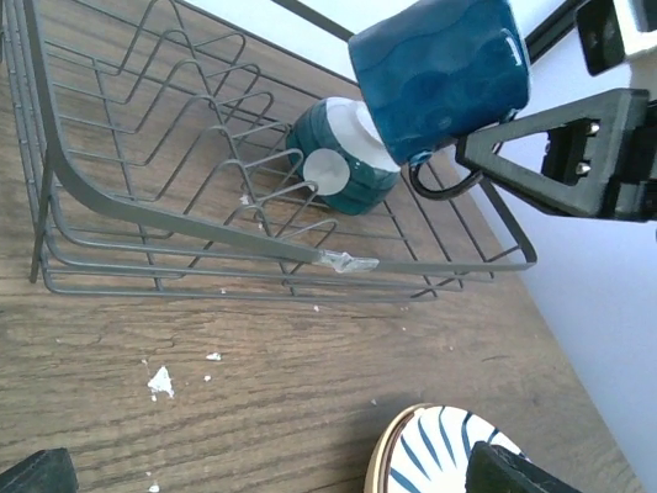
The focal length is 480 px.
Suppose the rack at x=154, y=111 doesn't move. Would the dark blue mug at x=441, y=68 have to travel farther from the camera or closer to the camera to reach it?
farther

In the photo, is the rack at x=154, y=111 right or left of the dark blue mug?
left

Should the gripper be moved down or up in the picture so that it moves away from the dark blue mug?
down

Which vertical image direction should the gripper follow to line up with the rack at x=154, y=111?
up

